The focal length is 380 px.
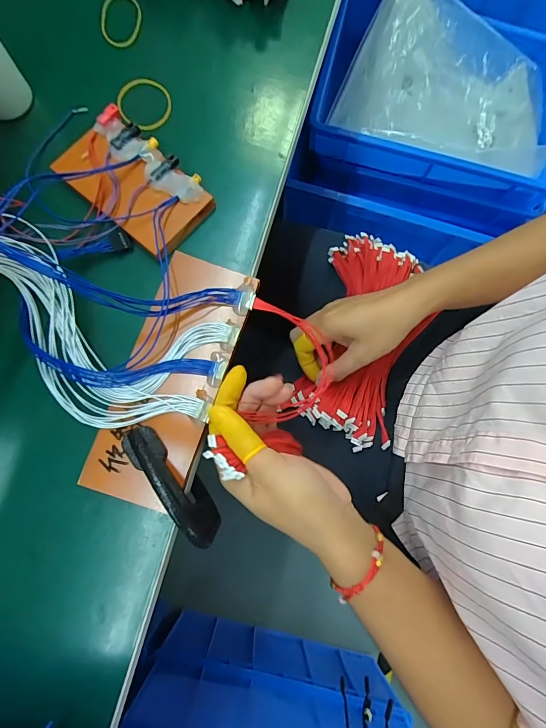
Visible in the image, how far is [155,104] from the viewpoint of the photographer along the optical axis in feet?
1.226

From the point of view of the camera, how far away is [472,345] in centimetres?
33.6

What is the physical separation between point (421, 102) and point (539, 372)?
65.1 centimetres

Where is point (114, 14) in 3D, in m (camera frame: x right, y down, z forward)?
(-0.145, -0.319, 0.394)

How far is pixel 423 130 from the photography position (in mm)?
708

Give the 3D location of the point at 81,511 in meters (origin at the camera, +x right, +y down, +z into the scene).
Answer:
(-0.144, 0.115, 0.284)

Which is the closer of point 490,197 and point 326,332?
point 326,332

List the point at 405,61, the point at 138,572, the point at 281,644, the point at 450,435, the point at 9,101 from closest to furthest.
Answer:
1. the point at 138,572
2. the point at 450,435
3. the point at 9,101
4. the point at 405,61
5. the point at 281,644

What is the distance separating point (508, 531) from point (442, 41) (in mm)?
799

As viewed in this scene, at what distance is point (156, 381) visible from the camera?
29.8 centimetres

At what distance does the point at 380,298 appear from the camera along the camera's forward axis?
1.251ft

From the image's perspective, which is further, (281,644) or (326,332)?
(281,644)

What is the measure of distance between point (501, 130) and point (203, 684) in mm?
1136

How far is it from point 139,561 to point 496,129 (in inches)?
34.87

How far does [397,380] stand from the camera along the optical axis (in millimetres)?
455

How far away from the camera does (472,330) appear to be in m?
0.340

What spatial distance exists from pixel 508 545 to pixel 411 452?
0.141 meters

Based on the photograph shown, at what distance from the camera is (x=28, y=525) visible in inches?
11.03

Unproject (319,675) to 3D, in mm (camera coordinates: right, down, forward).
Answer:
(96, 649, 717)

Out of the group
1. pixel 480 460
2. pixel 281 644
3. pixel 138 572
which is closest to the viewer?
pixel 480 460

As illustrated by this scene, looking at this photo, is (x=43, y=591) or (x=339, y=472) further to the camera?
(x=339, y=472)

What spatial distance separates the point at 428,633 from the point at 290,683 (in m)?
0.593

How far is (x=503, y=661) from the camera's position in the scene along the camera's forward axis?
0.213 metres
